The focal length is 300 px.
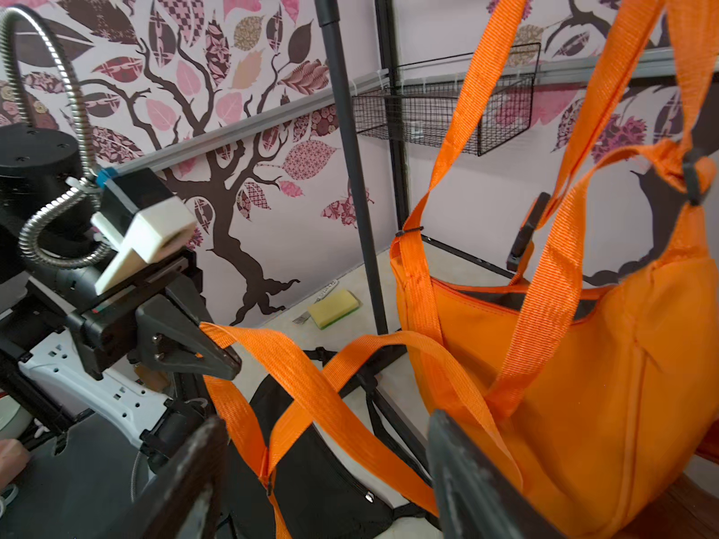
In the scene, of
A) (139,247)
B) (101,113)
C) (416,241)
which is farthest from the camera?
(101,113)

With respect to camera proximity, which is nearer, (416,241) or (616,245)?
(416,241)

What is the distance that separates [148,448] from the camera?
0.392 meters

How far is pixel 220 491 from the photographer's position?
3.20 inches

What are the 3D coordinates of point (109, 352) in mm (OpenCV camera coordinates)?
(-182, 57, 202)

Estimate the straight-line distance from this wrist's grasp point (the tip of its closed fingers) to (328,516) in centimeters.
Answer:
44.4

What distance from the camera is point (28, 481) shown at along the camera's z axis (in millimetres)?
532

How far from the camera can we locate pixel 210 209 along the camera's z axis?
2.180 ft

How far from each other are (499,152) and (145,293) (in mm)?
739

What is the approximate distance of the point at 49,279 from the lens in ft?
0.690

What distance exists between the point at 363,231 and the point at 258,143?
1.227ft

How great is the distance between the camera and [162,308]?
20.9 centimetres

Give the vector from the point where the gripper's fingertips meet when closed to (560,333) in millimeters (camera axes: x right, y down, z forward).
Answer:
(137, -10, 114)

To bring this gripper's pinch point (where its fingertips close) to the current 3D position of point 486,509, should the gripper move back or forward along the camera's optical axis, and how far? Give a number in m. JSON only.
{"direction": "back", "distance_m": 0.032}

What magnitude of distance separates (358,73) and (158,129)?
49.2 centimetres

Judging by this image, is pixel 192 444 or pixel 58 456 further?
pixel 58 456

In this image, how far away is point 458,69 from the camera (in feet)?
2.250

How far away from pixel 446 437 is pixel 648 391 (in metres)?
0.204

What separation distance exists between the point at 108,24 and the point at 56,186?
0.487 metres

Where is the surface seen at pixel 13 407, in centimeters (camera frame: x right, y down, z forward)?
(-79.5, 29.8, 61.8)

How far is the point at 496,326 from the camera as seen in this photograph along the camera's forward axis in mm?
337

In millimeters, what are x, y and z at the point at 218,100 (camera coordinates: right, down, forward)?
(-297, -331, 593)

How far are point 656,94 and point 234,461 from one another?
33.76 inches

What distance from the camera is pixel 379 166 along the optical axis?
90.7 cm

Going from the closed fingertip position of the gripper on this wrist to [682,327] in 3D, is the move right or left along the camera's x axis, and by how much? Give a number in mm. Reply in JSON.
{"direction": "right", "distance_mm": 190}

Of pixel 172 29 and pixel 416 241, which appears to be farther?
pixel 172 29

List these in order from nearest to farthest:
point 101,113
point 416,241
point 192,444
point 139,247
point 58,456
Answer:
point 192,444 < point 139,247 < point 416,241 < point 101,113 < point 58,456
